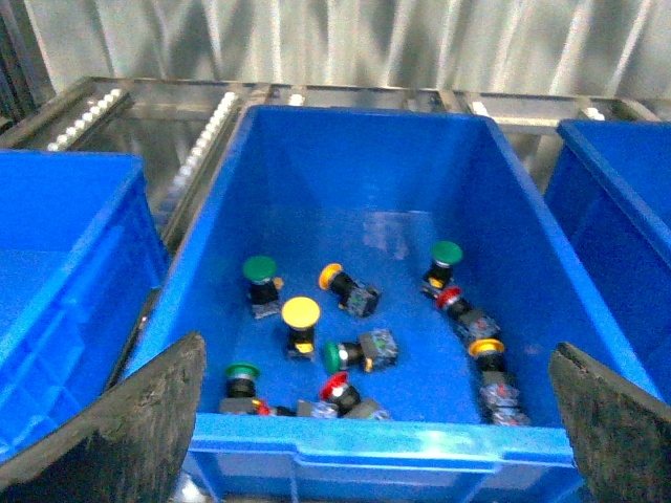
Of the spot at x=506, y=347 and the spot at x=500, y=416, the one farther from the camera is the spot at x=506, y=347.
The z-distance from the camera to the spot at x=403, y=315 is five hundred nineteen millimetres.
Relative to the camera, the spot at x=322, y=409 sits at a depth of three hundred seventy-five millimetres.
